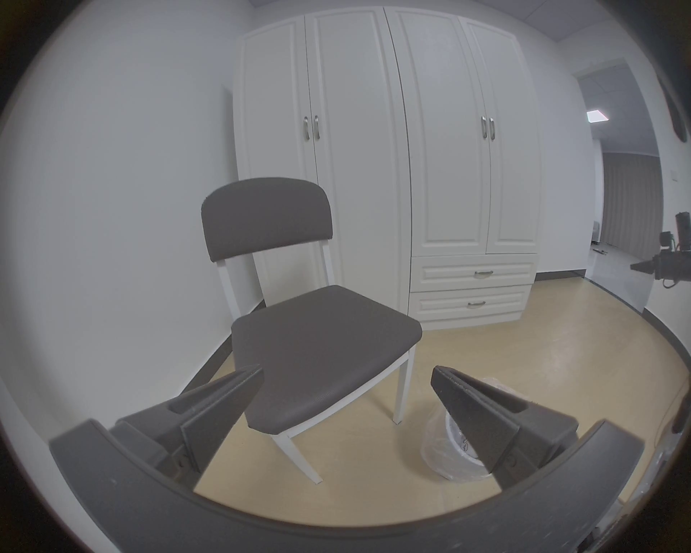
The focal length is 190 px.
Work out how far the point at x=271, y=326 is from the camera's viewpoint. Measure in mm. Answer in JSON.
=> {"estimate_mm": 434}
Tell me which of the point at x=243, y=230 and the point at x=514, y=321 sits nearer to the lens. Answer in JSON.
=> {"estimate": "point at x=243, y=230"}
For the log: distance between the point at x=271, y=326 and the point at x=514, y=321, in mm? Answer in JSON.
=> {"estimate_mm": 1370}
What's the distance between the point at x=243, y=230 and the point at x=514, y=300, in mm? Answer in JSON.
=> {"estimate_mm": 1364}
